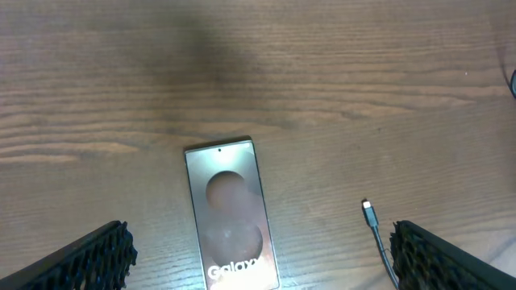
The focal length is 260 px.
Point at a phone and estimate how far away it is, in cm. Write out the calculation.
Position in the image: (231, 221)
Endpoints: (196, 223), (265, 212)
Size in pixels = √((265 − 196)² + (223 − 212)²) = 70 px
Actual size ≈ 7.4 cm
Distance from the camera = focal length × actual size ÷ size in pixels = 260 × 7.4 ÷ 70 = 27.5 cm
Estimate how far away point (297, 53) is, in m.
0.33
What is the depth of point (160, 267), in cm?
26.7
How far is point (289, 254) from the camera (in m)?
0.29
